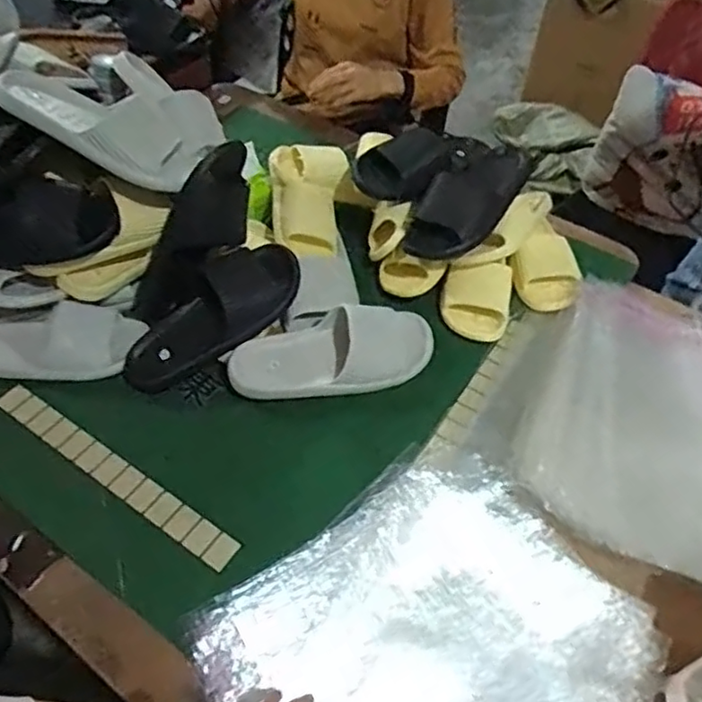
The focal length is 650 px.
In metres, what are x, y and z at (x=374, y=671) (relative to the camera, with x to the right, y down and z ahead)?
(0.024, 0.321, 0.653)

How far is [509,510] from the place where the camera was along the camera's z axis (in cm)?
77.0

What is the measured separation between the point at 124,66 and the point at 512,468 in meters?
0.806

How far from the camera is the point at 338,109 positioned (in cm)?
127.9

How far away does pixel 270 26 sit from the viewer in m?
1.845

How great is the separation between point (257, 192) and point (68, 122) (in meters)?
0.286

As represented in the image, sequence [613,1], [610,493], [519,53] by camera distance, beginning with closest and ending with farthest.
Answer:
[610,493] < [613,1] < [519,53]

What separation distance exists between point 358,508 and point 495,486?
169 millimetres

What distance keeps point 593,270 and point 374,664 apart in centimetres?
68.4

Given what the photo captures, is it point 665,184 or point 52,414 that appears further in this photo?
point 665,184

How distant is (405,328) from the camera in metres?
0.906

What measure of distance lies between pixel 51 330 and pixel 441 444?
54.0cm

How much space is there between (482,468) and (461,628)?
0.193m

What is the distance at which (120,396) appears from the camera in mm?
847

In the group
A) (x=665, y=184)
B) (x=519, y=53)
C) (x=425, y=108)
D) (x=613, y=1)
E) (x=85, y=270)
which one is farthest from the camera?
(x=519, y=53)

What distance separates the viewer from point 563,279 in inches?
38.83

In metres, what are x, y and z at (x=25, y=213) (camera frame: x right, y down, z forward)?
(-0.453, -0.192, 0.891)

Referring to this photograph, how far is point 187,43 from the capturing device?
122.8 cm

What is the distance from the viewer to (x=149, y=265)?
91.7cm

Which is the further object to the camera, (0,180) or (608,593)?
(0,180)

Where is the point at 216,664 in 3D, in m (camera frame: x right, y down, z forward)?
(-0.134, 0.313, 0.649)

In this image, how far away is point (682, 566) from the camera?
741mm

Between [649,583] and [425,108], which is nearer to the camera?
[649,583]
